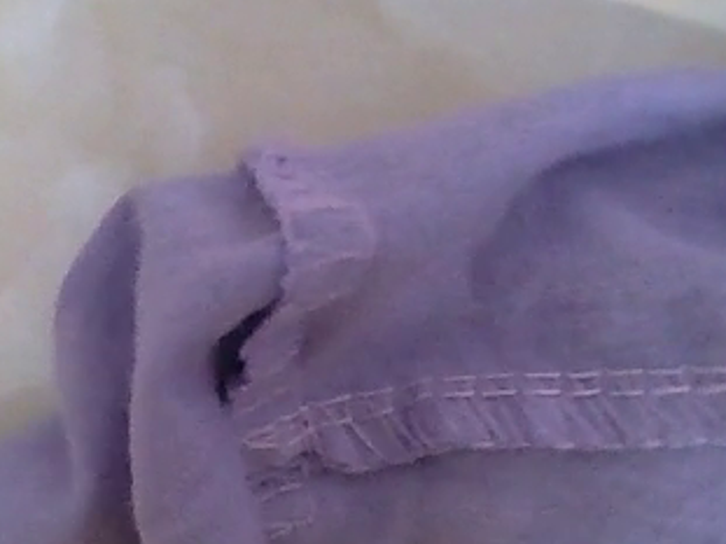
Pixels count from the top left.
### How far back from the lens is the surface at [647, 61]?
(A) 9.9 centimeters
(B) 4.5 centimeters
(A)

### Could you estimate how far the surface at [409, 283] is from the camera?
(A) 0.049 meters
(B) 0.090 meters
(B)

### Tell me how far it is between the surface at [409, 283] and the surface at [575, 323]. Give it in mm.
17 millimeters

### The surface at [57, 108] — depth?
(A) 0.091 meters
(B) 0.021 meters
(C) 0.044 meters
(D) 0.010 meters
(A)

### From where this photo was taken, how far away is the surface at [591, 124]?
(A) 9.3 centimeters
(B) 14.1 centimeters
(A)

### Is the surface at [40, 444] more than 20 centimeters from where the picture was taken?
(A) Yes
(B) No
(B)

